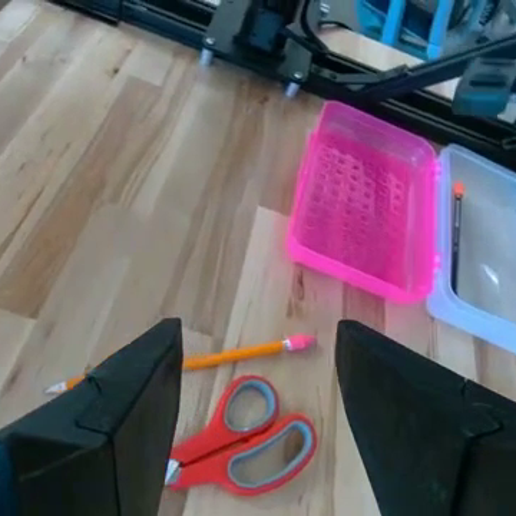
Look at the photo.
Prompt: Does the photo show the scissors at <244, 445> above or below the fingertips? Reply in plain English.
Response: In the photo, the scissors at <244, 445> is below the fingertips.

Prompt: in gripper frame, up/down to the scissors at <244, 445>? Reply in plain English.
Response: The up/down offset of the scissors at <244, 445> from the tool axis, in the tool frame, is 16.5 cm down.

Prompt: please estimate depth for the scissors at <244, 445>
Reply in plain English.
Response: Looking through the camera, the scissors at <244, 445> are about 30.9 cm away.

